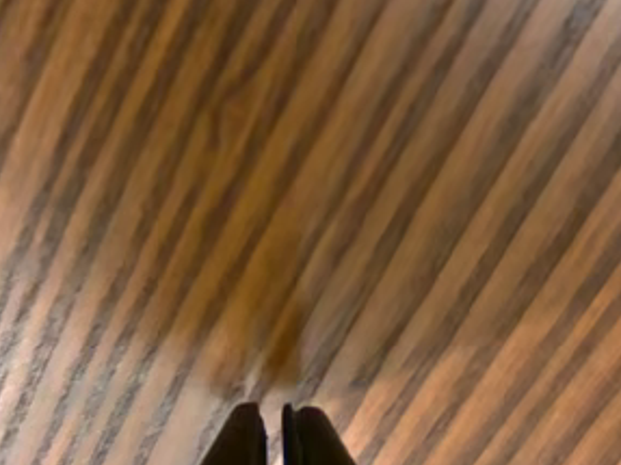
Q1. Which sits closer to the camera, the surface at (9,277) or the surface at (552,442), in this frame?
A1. the surface at (9,277)

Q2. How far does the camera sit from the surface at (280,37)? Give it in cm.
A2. approx. 8.3 cm

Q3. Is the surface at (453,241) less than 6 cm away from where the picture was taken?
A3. no

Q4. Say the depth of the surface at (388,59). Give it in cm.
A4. approx. 8.6 cm

